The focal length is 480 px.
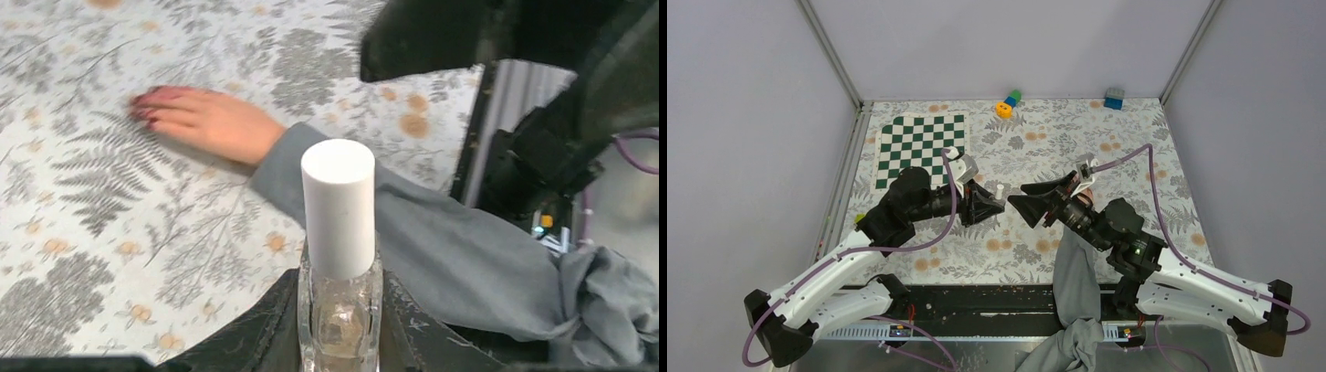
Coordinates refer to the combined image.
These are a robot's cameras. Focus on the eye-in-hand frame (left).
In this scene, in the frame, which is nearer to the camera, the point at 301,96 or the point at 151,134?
the point at 151,134

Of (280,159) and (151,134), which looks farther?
(151,134)

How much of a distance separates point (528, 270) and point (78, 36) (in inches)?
21.17

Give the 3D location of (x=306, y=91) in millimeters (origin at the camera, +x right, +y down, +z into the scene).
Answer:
(-26, -113, 581)

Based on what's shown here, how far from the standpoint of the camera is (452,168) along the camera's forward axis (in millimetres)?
564

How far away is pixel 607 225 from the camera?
0.566 metres

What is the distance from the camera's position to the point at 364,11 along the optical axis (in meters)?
0.695

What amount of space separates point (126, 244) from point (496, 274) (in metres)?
0.337

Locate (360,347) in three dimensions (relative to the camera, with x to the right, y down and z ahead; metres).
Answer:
(0.008, 0.040, 0.115)

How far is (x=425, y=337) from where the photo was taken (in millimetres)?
88

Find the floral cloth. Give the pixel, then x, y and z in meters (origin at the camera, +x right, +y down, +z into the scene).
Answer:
(9, 204), at (-0.281, 0.017, 0.424)

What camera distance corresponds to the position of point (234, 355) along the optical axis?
7.9 cm

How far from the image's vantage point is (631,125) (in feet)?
0.326

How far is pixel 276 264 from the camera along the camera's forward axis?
1.465 feet

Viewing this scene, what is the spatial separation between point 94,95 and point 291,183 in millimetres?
232

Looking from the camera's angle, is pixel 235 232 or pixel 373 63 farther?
pixel 235 232

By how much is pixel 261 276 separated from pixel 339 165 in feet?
1.169

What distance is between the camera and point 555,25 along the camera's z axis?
0.165 m

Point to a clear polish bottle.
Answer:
(341, 316)
